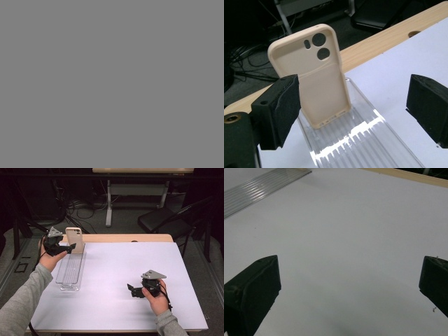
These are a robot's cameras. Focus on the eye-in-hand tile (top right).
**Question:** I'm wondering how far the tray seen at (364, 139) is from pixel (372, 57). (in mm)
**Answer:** 219 mm

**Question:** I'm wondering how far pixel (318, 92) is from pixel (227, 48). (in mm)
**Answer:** 1735 mm

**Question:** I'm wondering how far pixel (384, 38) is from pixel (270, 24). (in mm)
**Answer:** 1557 mm

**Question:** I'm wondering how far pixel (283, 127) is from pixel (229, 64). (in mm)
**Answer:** 1693 mm

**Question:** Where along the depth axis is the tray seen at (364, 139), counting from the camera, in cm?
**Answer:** 25.0 cm

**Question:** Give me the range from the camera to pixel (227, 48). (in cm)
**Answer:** 155.9 cm

